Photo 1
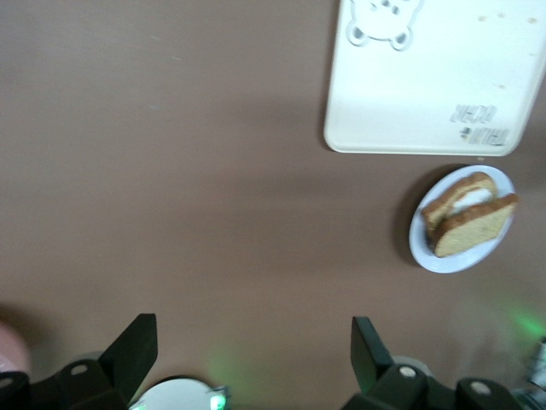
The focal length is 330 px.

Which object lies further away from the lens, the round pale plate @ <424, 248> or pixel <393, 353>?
Pixel <393, 353>
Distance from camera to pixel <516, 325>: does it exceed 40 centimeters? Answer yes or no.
Yes
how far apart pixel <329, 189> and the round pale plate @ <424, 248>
Around 22.7 centimeters
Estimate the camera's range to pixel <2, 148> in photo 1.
Around 42.3 centimeters
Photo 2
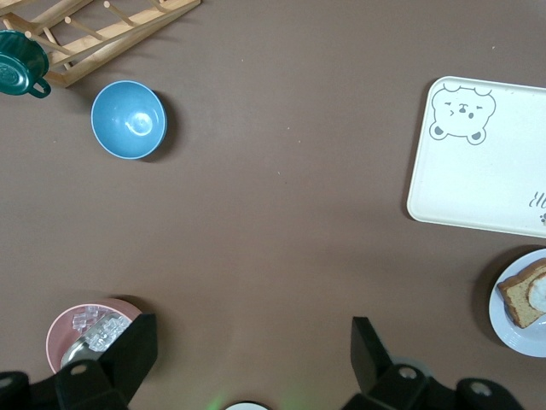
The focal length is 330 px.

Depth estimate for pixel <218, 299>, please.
Around 68.2 centimeters
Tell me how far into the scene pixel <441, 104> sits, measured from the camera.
Around 60.0 centimeters
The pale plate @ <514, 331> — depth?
Around 64.1 centimeters
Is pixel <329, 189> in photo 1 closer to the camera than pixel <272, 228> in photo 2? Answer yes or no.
Yes
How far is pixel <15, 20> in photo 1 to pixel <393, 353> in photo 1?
Around 87.6 centimeters
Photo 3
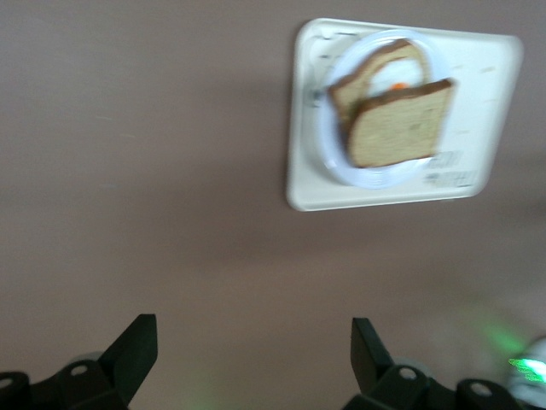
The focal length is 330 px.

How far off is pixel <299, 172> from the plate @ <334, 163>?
Around 5.4 centimeters
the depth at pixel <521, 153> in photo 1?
Around 62.8 centimeters
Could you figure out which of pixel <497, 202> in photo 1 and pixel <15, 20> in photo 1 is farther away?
Pixel <497, 202> in photo 1
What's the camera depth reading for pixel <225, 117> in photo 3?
Around 44.0 centimeters
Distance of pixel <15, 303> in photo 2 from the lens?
Around 70.3 centimeters
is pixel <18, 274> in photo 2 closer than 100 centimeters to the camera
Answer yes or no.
Yes
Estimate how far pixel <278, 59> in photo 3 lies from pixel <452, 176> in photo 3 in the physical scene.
Around 38.0 centimeters
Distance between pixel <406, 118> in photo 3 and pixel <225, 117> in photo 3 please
Around 24.3 centimeters
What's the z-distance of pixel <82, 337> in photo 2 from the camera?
Around 65.5 centimeters
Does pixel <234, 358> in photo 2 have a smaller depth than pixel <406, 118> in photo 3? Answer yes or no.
No
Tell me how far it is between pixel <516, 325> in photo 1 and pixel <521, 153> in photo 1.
Around 47.3 centimeters
